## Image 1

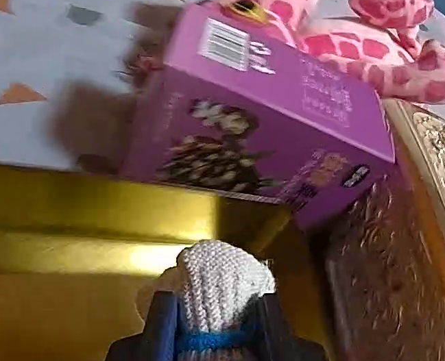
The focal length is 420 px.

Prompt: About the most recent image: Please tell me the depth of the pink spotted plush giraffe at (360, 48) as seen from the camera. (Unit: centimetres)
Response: about 30.1 centimetres

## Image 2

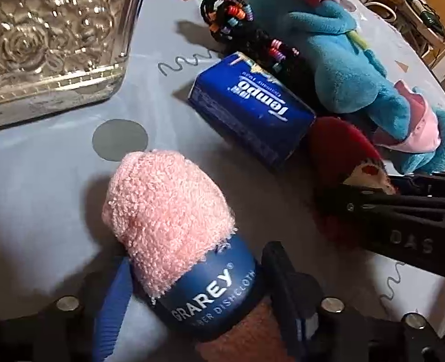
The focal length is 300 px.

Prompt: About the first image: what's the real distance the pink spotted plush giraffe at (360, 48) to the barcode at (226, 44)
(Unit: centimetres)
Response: about 16.3 centimetres

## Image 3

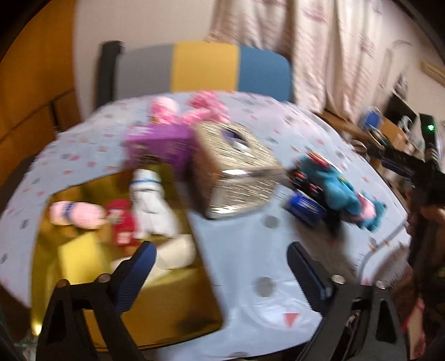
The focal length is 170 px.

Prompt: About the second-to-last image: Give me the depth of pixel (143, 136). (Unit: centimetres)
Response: about 16.0 centimetres

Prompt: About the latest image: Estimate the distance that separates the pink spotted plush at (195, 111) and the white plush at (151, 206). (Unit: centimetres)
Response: about 27.0 centimetres

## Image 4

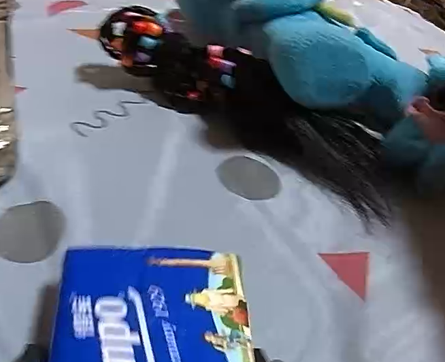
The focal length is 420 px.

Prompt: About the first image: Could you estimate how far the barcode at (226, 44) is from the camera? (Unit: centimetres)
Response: about 18.3 centimetres

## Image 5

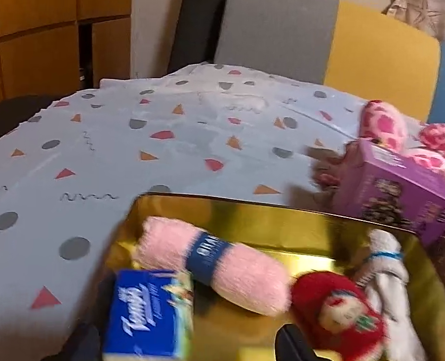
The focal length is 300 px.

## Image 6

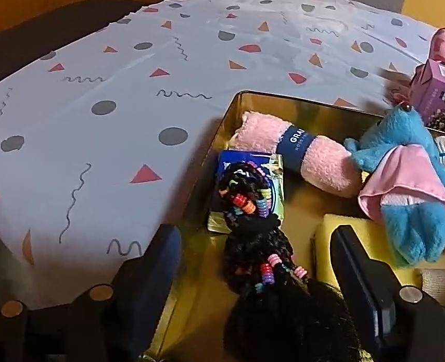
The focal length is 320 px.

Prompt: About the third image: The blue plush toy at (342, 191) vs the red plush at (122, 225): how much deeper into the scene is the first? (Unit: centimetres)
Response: about 8.1 centimetres

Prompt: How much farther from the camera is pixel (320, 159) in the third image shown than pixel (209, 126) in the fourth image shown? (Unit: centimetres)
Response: 11.6 centimetres

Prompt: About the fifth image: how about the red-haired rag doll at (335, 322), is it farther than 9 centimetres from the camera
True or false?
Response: true

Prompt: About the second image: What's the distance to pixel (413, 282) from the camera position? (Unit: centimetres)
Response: about 18.8 centimetres

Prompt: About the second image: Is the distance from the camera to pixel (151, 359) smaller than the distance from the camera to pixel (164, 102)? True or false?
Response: true

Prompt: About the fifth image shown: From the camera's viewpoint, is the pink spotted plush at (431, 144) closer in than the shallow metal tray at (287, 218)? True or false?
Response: false

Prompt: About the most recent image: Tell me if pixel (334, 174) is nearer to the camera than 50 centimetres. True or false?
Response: true

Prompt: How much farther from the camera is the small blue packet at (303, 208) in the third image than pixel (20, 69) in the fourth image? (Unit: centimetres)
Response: 5.8 centimetres

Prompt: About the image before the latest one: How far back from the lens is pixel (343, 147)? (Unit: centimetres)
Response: about 52.6 centimetres

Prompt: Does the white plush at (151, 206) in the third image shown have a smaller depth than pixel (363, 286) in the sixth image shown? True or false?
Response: false

